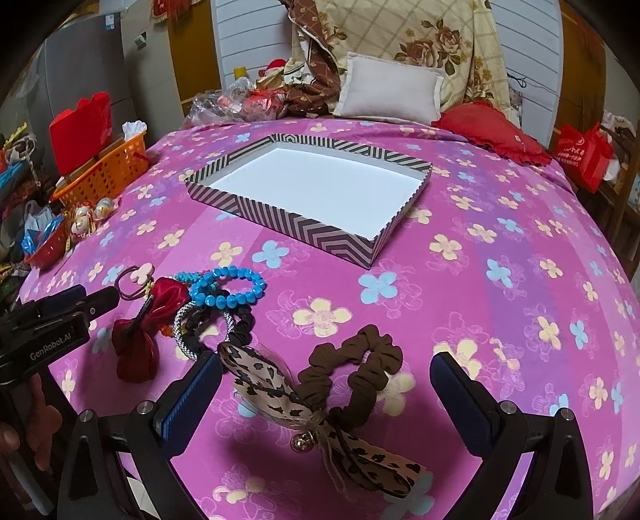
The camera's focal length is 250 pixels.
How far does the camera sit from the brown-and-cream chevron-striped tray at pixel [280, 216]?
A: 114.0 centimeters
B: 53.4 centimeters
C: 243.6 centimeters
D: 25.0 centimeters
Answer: D: 25.0 centimeters
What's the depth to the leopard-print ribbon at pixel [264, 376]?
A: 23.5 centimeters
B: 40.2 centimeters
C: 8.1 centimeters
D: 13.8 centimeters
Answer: D: 13.8 centimeters
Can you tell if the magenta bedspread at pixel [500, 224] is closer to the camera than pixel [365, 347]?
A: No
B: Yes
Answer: A: No
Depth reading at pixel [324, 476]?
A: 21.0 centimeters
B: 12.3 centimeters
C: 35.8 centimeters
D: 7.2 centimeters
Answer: B: 12.3 centimeters
